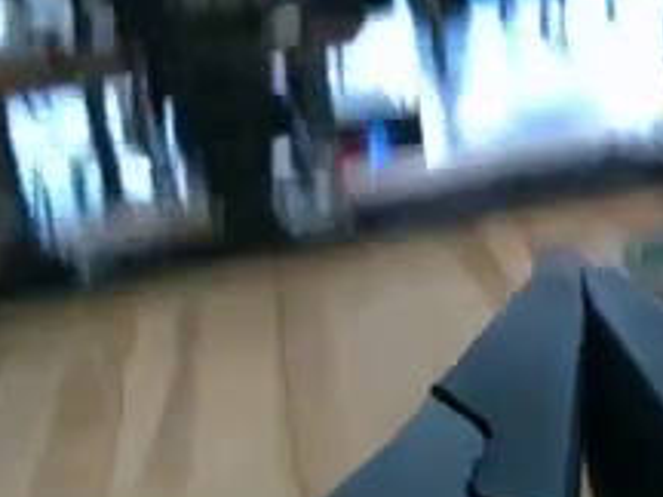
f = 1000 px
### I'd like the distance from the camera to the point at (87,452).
About 599 mm

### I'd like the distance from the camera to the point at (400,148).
About 925 mm

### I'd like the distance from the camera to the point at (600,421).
About 89 mm

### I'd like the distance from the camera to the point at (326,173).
About 827 mm

